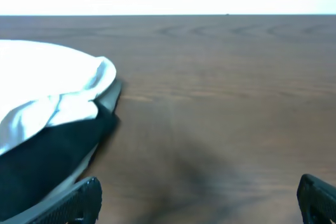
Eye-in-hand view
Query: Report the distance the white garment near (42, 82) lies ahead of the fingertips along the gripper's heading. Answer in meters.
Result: 0.17 m
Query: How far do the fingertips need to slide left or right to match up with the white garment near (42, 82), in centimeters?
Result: Left 19 cm
